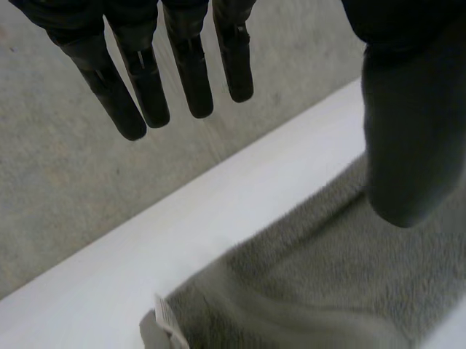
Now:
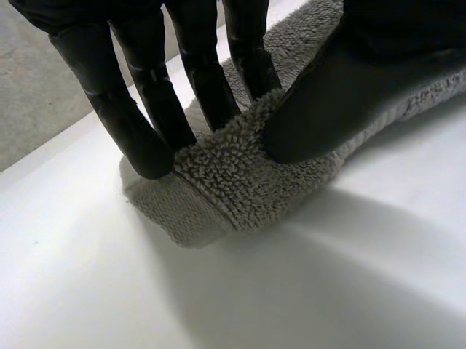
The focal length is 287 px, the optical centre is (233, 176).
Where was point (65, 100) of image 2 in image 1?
[164, 177]
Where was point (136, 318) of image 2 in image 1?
out of view
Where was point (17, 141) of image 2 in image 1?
[123, 208]
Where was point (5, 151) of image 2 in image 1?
[113, 216]
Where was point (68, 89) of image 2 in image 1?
[167, 168]
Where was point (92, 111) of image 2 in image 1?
[183, 186]
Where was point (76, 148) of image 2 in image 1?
[180, 228]
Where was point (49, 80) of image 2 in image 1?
[155, 160]
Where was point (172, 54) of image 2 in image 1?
[252, 140]
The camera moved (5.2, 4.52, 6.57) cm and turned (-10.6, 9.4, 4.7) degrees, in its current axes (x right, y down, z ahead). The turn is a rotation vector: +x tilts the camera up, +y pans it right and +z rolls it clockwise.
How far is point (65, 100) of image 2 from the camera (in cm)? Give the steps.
Match in image 1: (164, 177)
Lens distortion: small
With the camera's turn undone = (164, 177) rotated by (10.6, -9.4, -4.7) degrees = (108, 130)
Parallax in x = 108 - 65 = 43 px
Pixels from centre = 108 - 233 = -125 px
Depth = (focal length · move right - pixels from centre · move ahead) / parallax = (287 · 5.2 - (-125) · 6.57) / 43 = (1492.4 - (-821.25)) / 43 = 2313.65 / 43 = 53.8 cm
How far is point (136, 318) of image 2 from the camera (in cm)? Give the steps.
Match in image 1: out of view, so can't triangulate
Estimated depth ≈ 12.9 cm
